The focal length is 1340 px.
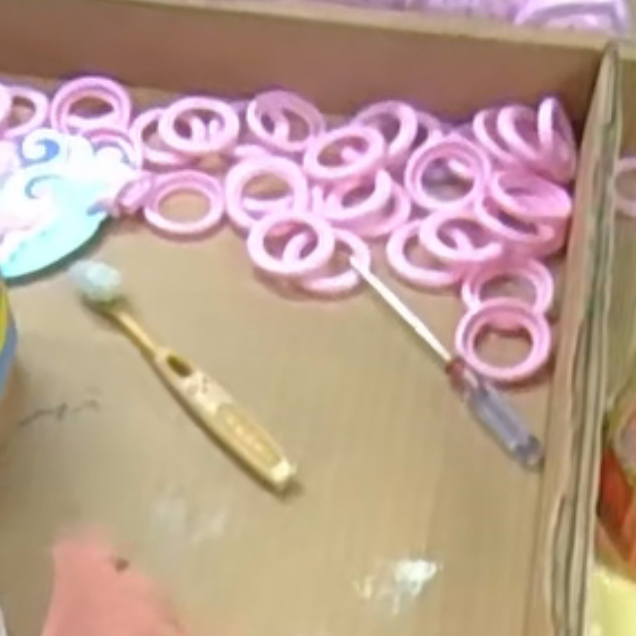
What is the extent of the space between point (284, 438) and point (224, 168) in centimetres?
15.5

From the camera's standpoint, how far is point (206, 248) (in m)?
0.586

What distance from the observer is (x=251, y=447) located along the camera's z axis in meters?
0.510

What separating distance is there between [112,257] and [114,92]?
0.333ft

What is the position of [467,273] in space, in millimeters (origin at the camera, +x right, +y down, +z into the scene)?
(62, -18, 575)

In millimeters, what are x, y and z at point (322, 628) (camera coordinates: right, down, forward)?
(2, 110, 468)

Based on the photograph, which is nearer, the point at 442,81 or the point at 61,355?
the point at 61,355

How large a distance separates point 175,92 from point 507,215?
0.559 ft

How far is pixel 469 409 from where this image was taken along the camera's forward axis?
53.3 cm

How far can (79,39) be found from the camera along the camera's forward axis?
0.640 m

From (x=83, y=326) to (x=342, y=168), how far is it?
0.142 m

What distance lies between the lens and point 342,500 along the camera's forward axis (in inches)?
19.91

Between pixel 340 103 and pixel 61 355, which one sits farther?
pixel 340 103

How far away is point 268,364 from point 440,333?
0.234 ft

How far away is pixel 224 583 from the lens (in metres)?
0.475

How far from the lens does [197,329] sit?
554 mm

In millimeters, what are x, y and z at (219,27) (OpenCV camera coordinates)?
(-46, -132, 632)

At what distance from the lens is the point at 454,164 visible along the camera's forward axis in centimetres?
61.3

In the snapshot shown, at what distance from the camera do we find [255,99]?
640 millimetres

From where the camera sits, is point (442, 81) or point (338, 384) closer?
point (338, 384)

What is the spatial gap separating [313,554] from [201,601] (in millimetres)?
46
